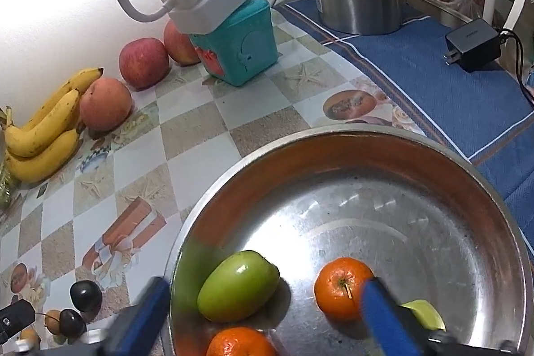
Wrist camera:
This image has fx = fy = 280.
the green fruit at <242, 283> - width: 0.034 m
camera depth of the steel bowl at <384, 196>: 0.187 m
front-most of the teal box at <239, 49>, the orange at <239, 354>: the orange
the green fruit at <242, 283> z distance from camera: 0.150 m
